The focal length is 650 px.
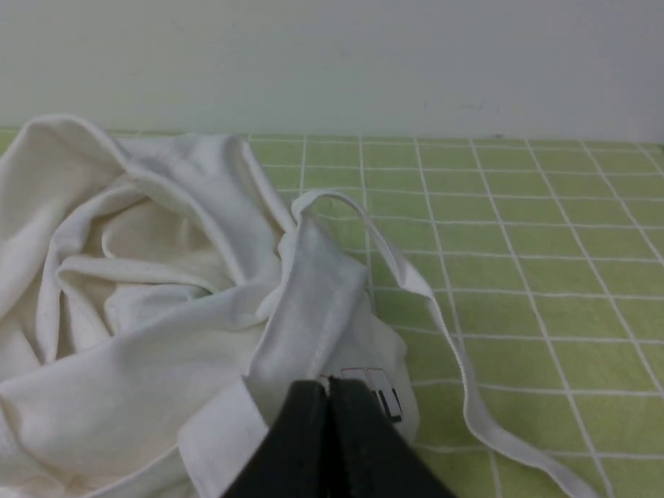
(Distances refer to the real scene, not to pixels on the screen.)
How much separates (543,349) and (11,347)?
265mm

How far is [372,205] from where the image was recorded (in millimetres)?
470

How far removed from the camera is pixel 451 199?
1.585 feet

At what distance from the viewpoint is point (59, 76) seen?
20.83 inches

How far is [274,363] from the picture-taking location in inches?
8.87

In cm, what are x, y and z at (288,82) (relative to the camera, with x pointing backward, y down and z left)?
(-53.7, -13.7, 3.6)

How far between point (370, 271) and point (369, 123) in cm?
20.1

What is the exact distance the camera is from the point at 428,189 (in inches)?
19.49

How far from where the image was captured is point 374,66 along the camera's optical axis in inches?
20.84

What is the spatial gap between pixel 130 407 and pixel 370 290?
19.1 cm

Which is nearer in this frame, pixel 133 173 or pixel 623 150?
pixel 133 173

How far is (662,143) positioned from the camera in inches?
22.96

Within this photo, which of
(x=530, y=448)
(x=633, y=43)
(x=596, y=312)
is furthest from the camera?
(x=633, y=43)

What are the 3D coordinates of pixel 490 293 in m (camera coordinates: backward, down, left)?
(-0.392, 0.027, -0.094)

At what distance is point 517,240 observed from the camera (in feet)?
1.460

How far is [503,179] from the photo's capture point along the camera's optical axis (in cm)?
51.7

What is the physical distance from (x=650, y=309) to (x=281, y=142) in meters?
0.301

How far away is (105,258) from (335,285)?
0.120 m

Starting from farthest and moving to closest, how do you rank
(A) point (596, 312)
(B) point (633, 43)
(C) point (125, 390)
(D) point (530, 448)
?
1. (B) point (633, 43)
2. (A) point (596, 312)
3. (D) point (530, 448)
4. (C) point (125, 390)

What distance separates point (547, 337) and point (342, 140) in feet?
0.860

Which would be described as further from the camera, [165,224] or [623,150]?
[623,150]

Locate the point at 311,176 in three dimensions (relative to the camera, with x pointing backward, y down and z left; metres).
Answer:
(-0.499, -0.055, 0.015)

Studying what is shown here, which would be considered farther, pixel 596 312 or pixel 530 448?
pixel 596 312
